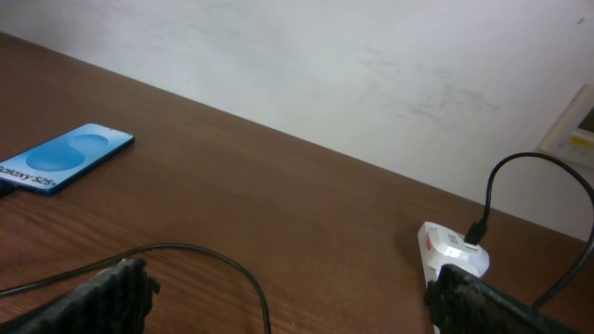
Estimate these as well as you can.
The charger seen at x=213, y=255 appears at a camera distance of 31.1 cm.
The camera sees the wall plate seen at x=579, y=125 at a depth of 50.5 cm.
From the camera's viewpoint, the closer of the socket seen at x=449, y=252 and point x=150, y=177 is the socket seen at x=449, y=252.
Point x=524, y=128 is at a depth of 53.9 cm.
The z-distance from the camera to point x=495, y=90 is 52.5 cm.
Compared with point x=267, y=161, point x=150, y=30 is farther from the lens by 10.1 cm.
